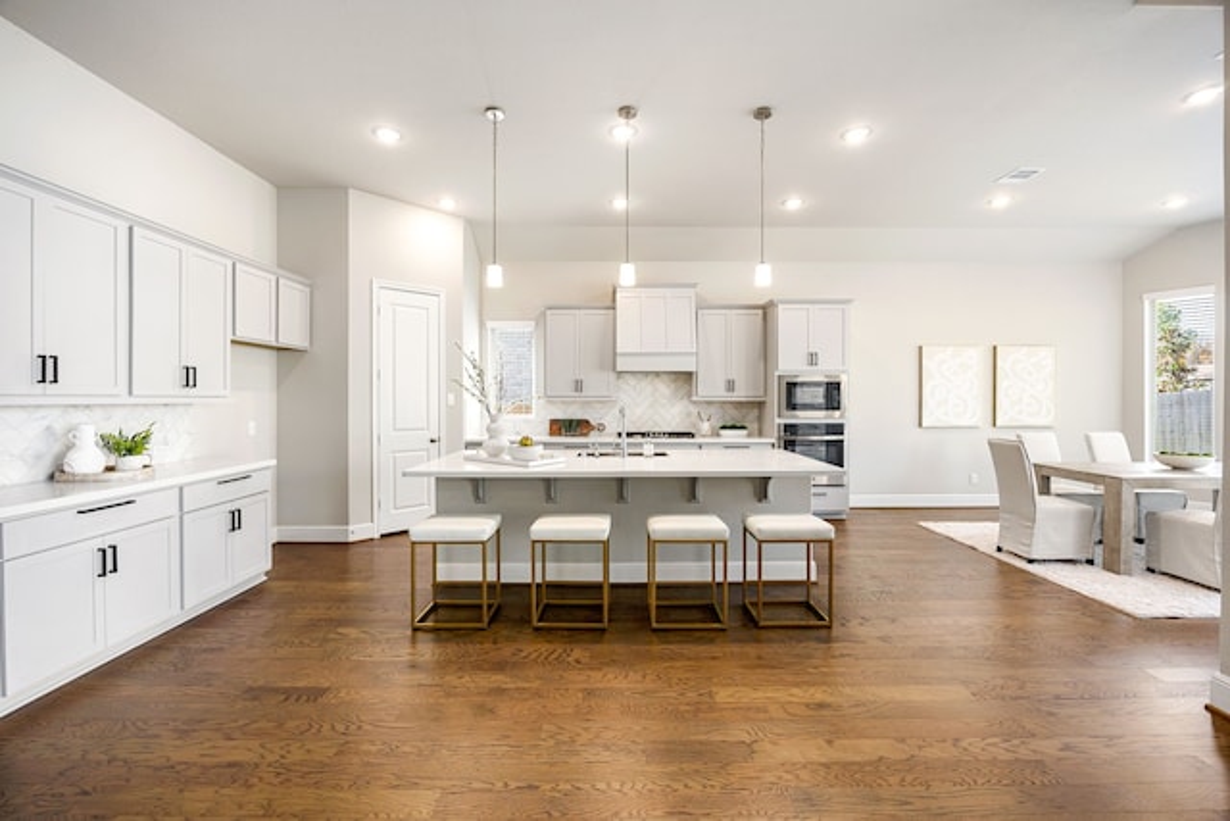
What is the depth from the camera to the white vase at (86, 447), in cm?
302.0
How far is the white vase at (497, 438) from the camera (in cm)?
365.2
